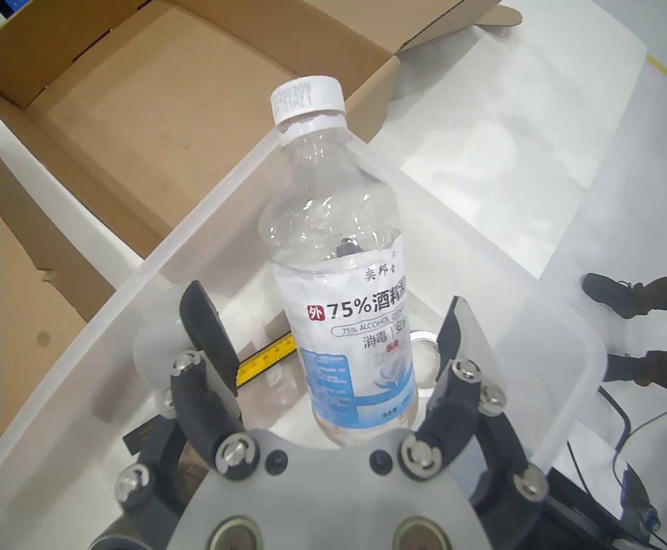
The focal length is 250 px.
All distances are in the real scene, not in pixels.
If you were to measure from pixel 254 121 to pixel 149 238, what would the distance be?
14.2cm

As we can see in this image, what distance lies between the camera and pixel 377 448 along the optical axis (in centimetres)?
6.1

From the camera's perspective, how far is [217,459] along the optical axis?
57mm

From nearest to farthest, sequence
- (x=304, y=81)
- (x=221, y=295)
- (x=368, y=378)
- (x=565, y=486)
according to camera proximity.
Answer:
1. (x=304, y=81)
2. (x=368, y=378)
3. (x=221, y=295)
4. (x=565, y=486)

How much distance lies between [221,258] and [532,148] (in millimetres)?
310

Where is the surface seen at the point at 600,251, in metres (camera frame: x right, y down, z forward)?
(1.148, -0.148, 0.975)

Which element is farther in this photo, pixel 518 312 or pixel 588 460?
pixel 588 460

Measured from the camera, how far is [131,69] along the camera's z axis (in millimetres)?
234

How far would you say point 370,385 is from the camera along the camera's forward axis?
114mm

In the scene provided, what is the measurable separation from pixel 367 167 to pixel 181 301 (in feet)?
0.344

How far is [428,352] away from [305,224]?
0.516 ft

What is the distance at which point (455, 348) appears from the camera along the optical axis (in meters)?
0.099

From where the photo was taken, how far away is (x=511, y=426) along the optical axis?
76 millimetres

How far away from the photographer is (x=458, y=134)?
237 millimetres

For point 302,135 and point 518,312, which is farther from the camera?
point 518,312

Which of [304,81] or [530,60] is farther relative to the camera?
[530,60]

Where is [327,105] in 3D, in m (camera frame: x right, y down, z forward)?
(-0.001, -0.071, 0.096)

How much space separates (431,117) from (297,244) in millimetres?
232

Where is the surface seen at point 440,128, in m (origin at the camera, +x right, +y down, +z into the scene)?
(0.108, -0.153, 0.237)

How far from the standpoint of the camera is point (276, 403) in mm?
191

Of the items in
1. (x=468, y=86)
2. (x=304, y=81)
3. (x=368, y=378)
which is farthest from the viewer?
(x=468, y=86)

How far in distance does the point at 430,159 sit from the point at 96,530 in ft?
1.394

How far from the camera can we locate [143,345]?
8.7cm
